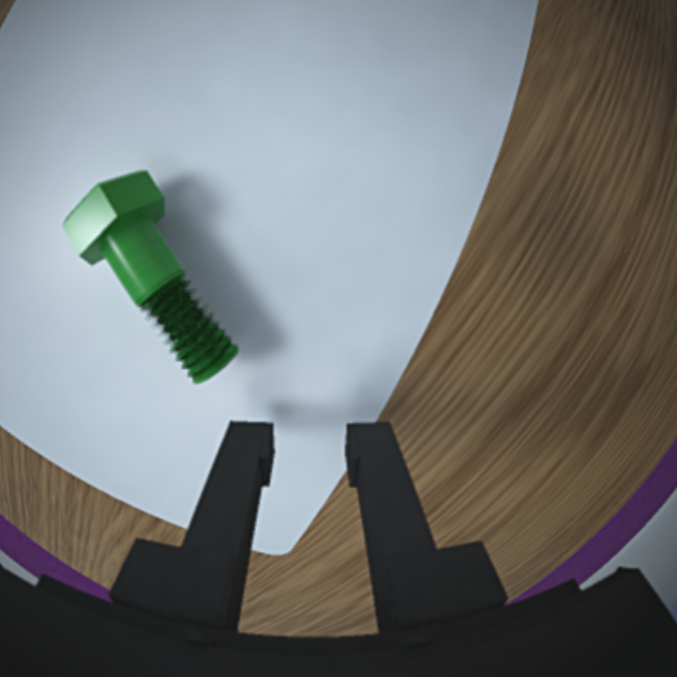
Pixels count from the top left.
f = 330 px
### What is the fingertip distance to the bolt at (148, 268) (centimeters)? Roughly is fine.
~8 cm

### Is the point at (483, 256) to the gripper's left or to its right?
right

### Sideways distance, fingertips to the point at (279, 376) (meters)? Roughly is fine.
left 0.01 m

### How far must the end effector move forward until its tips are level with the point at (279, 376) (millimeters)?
~14 mm

